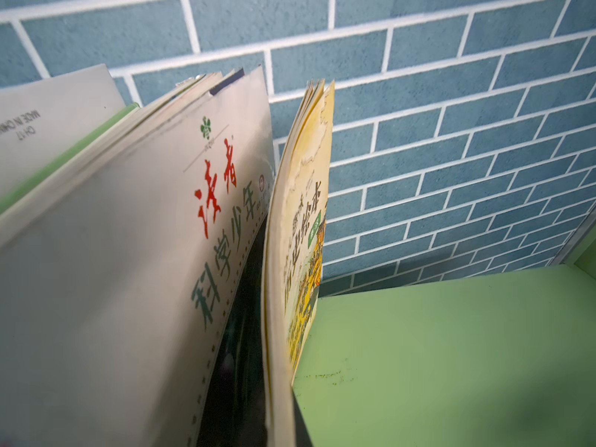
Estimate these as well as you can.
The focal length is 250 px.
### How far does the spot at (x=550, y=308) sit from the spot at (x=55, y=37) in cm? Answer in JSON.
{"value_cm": 55.6}

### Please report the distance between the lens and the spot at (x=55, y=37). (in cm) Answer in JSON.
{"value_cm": 18.6}

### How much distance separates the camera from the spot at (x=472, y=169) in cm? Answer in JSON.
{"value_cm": 42.9}

